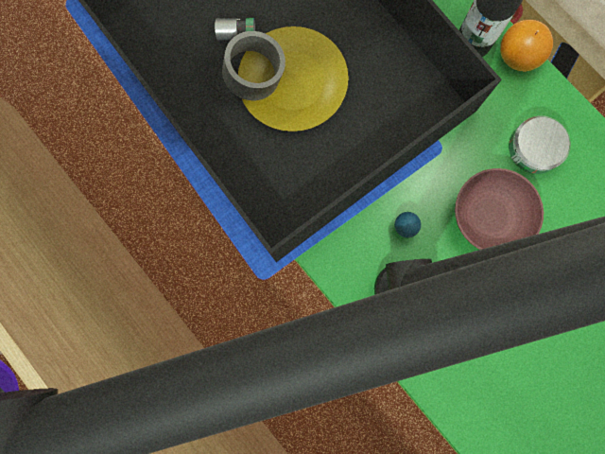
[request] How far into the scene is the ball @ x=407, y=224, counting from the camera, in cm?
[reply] roughly 81.6 centimeters
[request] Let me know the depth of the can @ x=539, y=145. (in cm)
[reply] roughly 83.6 centimeters
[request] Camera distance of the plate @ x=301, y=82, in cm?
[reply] roughly 88.7 centimeters
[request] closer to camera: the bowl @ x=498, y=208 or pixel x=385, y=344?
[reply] pixel x=385, y=344
